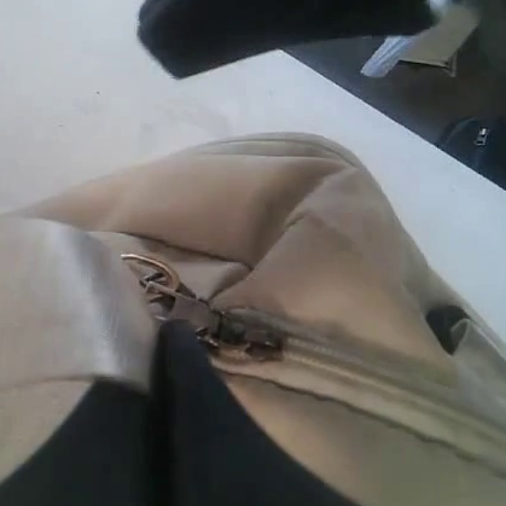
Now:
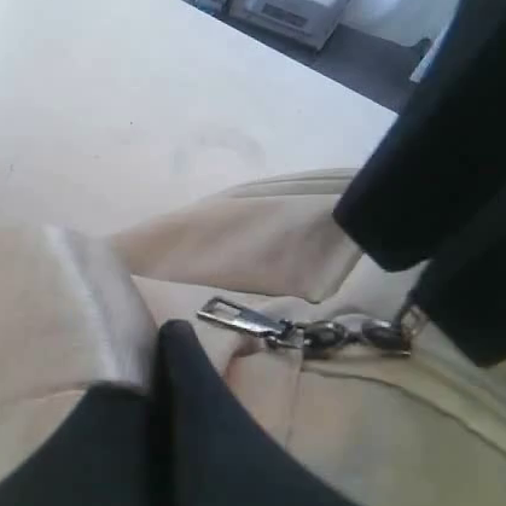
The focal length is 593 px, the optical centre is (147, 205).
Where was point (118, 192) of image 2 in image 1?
[81, 163]
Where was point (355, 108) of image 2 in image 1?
[321, 89]
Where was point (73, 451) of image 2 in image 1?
on the gripper
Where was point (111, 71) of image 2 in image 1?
[76, 36]
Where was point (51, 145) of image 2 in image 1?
[10, 109]
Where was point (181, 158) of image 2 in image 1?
[147, 131]
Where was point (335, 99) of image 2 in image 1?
[302, 80]
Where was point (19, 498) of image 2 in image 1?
on the gripper
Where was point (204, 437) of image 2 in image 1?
on the gripper
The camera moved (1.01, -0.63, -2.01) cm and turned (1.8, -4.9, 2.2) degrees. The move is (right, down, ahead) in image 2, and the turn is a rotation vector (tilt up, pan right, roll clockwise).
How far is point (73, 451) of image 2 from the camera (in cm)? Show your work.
In image 1: it moves with the camera, so can't triangulate
Depth ≈ 7.3 cm
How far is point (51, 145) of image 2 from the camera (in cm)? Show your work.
In image 1: (10, 109)
Lens distortion: small
Corrected for the turn = (10, 109) rotated by (-1.8, 4.9, -2.2) degrees = (60, 134)
Parallax in y = 134 - 145 = -11 px
Pixels from centre = 134 - 205 = -71 px
Depth = (focal length × move down - pixels from centre × move ahead) / parallax = (593 × (-0.63) - (-71) × (-2.01)) / (-11) = (-373.59 - 142.71) / (-11) = -516.3 / (-11) = 46.9 cm
